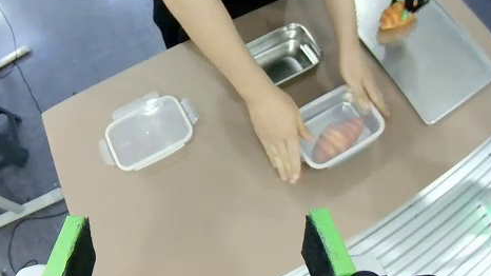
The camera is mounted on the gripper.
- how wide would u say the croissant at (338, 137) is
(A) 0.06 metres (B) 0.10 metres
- (A)
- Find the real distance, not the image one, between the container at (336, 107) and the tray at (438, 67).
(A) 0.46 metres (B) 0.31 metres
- (B)
